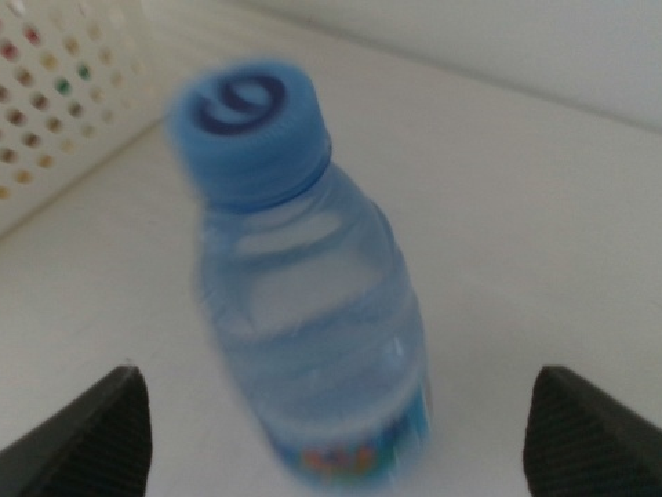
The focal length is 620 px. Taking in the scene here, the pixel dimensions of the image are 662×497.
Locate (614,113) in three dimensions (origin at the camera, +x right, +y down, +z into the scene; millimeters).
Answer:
(152, -72, 346)

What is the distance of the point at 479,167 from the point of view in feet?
1.151

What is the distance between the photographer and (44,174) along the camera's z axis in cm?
36.6

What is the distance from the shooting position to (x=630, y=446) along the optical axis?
0.088 m

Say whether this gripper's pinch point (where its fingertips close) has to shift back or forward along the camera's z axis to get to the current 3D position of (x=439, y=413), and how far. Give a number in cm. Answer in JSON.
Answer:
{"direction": "forward", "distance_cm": 13.9}

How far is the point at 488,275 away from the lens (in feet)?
0.986

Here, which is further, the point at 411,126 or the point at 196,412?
the point at 411,126

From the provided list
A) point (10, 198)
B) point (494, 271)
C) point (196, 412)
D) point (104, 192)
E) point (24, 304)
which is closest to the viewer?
point (196, 412)

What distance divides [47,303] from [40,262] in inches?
1.29

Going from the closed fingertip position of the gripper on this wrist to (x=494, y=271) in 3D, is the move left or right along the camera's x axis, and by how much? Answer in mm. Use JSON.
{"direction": "right", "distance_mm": 77}

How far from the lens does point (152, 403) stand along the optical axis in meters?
0.277

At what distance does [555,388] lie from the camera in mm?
108

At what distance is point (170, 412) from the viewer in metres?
0.273

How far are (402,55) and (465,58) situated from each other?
0.151 ft

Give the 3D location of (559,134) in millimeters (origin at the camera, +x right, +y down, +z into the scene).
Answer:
(128, -64, 360)

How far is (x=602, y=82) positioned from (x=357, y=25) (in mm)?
158

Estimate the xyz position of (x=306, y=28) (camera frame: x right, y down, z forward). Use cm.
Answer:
(-1.7, -15.8, 44.8)

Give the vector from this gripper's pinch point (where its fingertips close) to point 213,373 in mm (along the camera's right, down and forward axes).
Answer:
(-55, 25, 165)

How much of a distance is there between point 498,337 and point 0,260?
275 millimetres

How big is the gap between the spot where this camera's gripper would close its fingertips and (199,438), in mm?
163

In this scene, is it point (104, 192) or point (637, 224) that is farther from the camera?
point (104, 192)

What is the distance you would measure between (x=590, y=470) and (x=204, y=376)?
211 mm

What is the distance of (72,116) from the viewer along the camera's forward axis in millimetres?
363

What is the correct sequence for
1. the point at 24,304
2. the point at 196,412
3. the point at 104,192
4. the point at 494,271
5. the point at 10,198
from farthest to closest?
1. the point at 104,192
2. the point at 10,198
3. the point at 24,304
4. the point at 494,271
5. the point at 196,412

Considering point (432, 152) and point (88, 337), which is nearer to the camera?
point (88, 337)

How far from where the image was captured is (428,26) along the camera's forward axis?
38.0 cm

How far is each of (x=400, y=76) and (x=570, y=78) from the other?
4.41 inches
